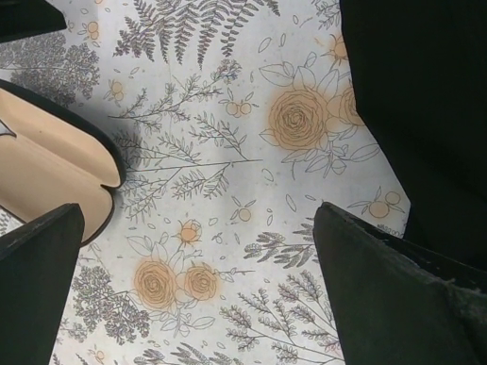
to reach the case @ [42, 166] do the jaws go right? Reply YES or NO. -> NO
What advance is still needed to bring the fingertips level with the case @ [42, 166]? Use centimetres. Round it. -> 15 centimeters
